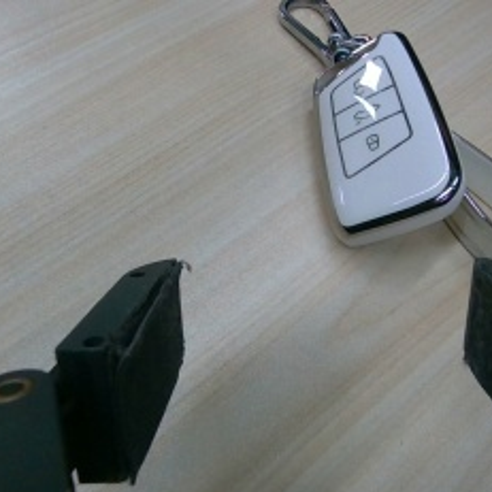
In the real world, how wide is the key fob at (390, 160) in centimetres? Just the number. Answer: 3.7
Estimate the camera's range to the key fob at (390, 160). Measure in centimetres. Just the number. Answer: 13.5
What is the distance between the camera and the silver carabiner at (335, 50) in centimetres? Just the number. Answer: 17.0
